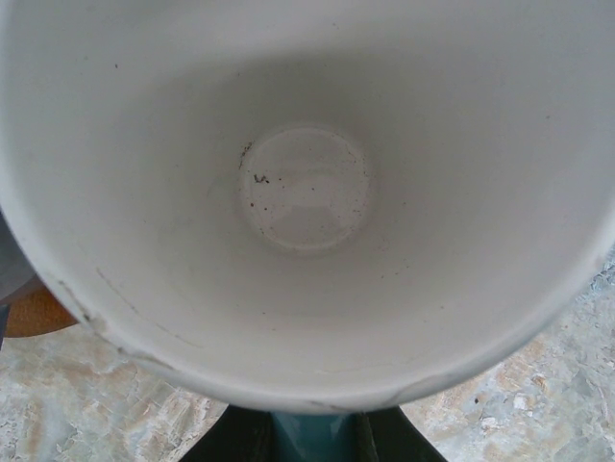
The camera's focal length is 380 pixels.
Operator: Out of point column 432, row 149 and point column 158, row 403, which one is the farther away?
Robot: I'd go with point column 158, row 403.
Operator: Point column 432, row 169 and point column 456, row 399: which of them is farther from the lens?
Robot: Point column 456, row 399.
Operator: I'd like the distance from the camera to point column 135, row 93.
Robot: Estimated at 8.5 centimetres.
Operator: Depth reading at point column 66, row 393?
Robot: It's about 14.9 centimetres away.
